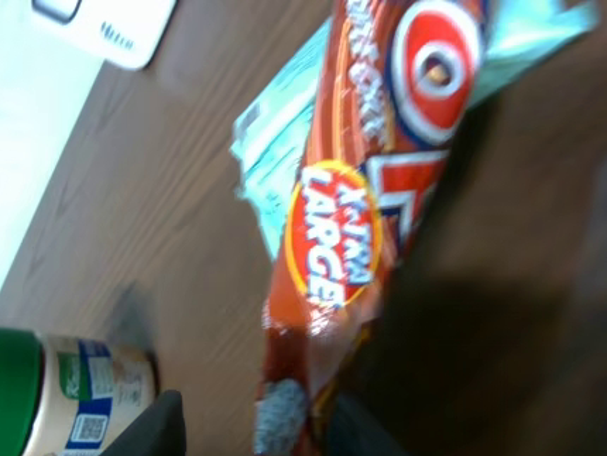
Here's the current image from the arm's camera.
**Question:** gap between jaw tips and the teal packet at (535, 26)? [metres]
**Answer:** 0.119 metres.

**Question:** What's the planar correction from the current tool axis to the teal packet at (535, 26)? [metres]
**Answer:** Right: 0.073 metres and up: 0.074 metres.

